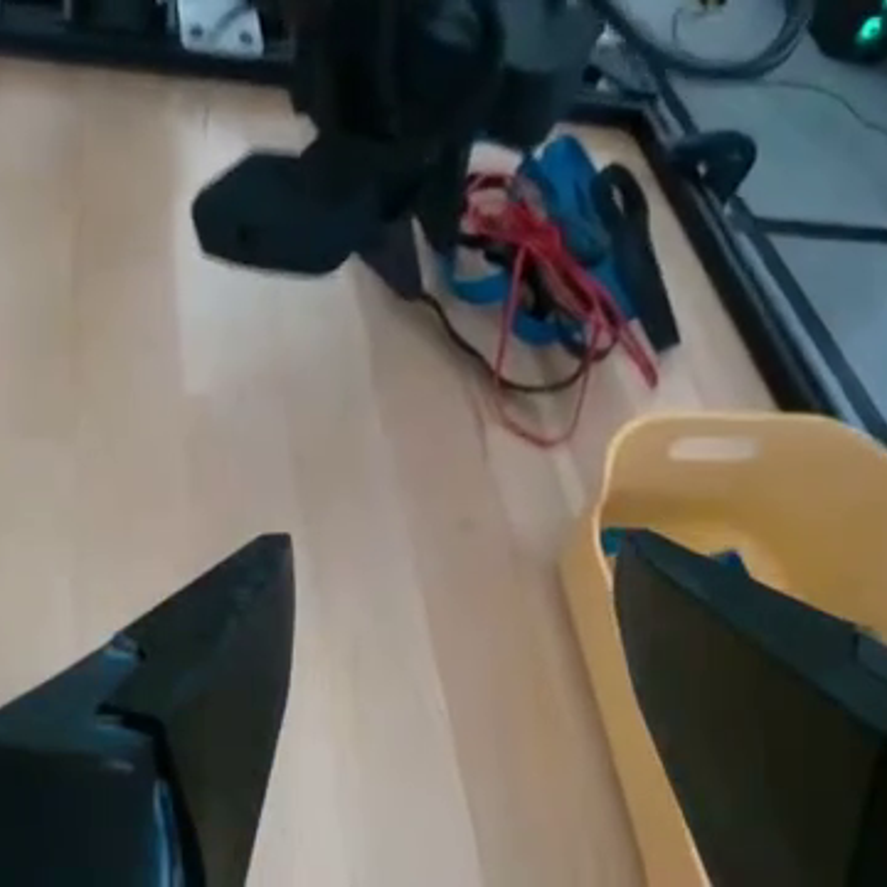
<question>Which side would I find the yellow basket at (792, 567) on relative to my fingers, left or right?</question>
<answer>Right.</answer>
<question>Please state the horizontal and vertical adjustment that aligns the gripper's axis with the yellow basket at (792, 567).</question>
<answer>0.189 m right / 0.133 m down.</answer>
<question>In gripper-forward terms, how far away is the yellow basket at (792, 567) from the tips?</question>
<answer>0.235 m.</answer>
